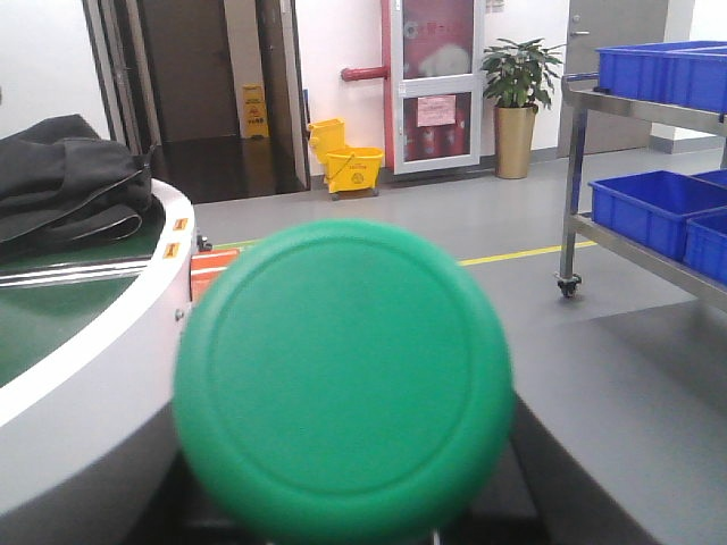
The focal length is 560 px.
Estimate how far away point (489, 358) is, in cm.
7.2
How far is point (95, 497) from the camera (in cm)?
7.3
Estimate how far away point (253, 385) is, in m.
0.070
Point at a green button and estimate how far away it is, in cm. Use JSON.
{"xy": [342, 380], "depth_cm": 7.0}
